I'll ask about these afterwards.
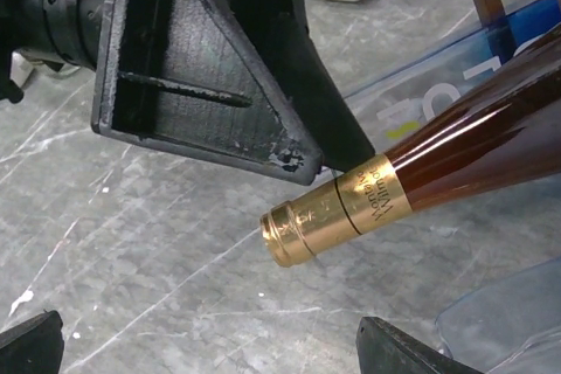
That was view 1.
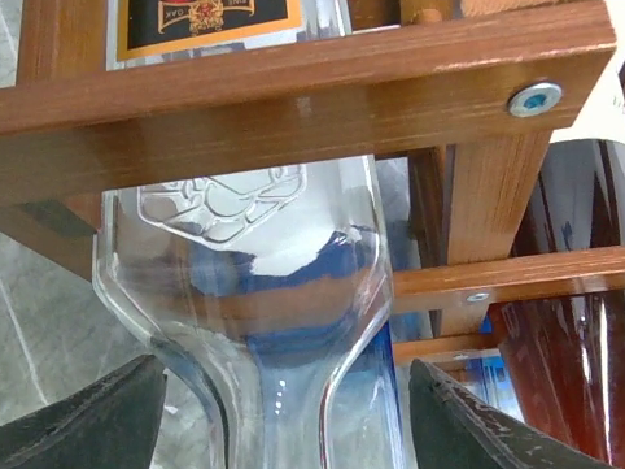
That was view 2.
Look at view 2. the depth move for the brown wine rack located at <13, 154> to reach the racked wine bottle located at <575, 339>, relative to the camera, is farther
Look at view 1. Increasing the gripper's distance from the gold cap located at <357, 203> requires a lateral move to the left.
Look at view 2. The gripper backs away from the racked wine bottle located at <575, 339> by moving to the left.
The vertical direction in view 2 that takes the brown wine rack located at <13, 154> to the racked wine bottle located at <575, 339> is down.
